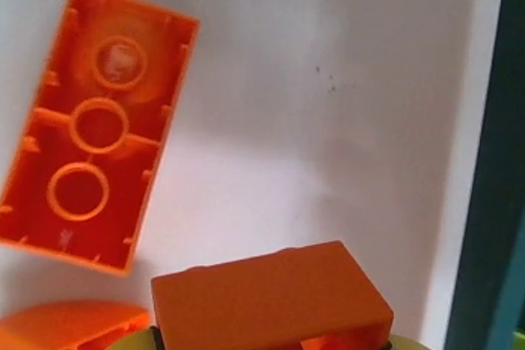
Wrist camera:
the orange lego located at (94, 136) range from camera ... 136 millimeters.
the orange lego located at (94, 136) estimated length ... 62 millimeters.
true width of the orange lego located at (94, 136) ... 30 millimeters.
